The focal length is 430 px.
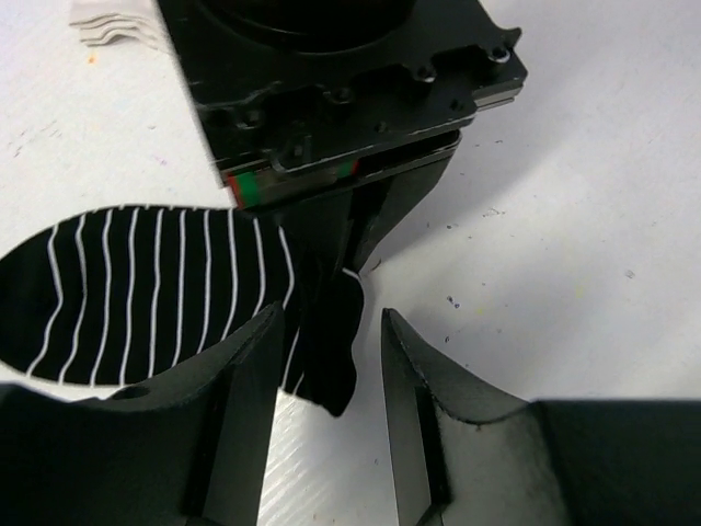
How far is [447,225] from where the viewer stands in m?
0.193

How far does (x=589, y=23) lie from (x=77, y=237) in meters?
0.267

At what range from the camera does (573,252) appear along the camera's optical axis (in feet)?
0.608

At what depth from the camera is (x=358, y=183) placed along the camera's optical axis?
108 mm

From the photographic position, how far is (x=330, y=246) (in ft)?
0.456

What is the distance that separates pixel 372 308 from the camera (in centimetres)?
18.8

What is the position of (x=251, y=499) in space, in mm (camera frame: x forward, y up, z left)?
(104, -57, 24)

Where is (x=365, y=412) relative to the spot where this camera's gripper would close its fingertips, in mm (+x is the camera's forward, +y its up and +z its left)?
(31, -44, -13)

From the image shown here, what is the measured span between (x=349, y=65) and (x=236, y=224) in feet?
0.393

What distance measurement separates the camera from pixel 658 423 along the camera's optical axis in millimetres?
31

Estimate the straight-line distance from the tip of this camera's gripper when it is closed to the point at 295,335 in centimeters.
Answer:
4.3

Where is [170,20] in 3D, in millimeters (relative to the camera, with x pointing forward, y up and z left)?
(93, 54, 39)

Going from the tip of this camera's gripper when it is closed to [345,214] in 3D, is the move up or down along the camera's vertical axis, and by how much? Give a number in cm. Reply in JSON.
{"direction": "up", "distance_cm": 3.2}

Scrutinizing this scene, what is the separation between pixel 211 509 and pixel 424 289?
0.130m

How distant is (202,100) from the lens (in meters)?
0.088

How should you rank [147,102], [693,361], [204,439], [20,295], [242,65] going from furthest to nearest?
[147,102]
[20,295]
[693,361]
[242,65]
[204,439]

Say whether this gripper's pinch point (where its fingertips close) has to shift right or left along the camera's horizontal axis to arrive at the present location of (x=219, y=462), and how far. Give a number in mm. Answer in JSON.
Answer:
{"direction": "left", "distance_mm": 18}

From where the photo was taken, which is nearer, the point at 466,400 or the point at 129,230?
the point at 466,400

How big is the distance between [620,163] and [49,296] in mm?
266

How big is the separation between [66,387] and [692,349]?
0.885 feet

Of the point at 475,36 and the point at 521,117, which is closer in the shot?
the point at 475,36

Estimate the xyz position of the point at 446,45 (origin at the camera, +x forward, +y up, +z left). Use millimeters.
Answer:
(100, 52, -23)

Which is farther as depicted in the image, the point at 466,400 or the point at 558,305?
the point at 558,305

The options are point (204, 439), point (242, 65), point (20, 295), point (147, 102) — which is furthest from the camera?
point (147, 102)

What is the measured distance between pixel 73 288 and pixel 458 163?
186 millimetres

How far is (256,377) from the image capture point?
0.106 meters

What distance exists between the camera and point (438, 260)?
0.190 meters
